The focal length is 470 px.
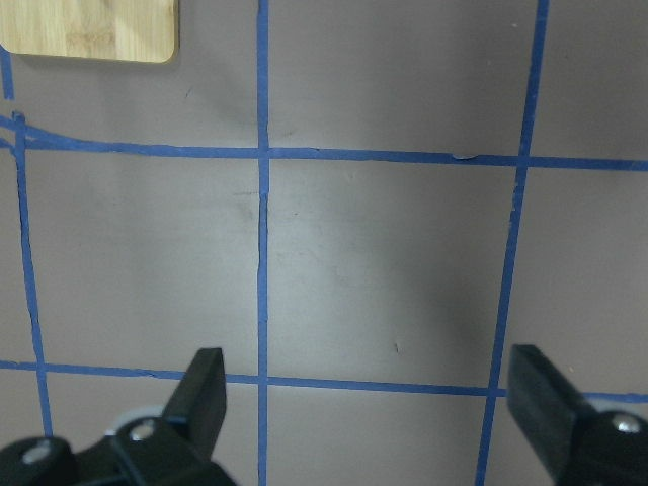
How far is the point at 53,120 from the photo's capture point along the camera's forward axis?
17.30 inches

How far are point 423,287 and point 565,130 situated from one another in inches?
7.55

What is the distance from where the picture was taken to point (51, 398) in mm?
511

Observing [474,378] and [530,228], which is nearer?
[530,228]

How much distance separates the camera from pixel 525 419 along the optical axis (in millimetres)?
131

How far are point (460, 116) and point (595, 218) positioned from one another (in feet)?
0.53

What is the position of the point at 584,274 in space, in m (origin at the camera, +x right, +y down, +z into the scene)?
(0.243, 0.032, 0.455)

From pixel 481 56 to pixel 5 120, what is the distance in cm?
43.9

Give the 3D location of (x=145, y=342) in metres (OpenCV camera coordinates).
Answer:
(-0.194, 0.105, 0.491)

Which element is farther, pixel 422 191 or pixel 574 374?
pixel 574 374

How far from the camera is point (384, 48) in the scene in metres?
0.41

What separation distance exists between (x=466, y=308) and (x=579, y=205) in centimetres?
14.3

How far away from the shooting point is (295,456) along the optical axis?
517mm

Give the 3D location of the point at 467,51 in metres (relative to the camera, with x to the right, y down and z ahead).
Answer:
(0.118, -0.166, 0.411)

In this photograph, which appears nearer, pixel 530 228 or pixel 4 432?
pixel 530 228

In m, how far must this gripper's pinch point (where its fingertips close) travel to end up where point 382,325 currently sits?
0.32

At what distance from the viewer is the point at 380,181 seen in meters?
0.44

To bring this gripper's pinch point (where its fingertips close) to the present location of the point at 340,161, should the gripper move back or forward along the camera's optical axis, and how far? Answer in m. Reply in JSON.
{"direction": "forward", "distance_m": 0.279}

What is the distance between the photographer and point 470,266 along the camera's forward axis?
458 mm

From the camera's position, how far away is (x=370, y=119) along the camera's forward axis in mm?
428

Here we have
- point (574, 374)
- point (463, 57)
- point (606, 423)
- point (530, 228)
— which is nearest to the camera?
point (606, 423)

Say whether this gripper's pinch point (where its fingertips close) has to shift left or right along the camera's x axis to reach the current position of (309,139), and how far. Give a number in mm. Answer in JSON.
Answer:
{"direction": "left", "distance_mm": 32}

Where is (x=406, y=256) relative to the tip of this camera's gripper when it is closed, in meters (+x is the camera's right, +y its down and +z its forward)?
(0.060, -0.024, 0.299)

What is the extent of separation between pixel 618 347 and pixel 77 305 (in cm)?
54.8

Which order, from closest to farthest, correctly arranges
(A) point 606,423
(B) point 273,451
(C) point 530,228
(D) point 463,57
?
(A) point 606,423 < (D) point 463,57 < (C) point 530,228 < (B) point 273,451

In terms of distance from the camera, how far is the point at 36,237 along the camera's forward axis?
467mm

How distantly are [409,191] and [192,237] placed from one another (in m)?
0.21
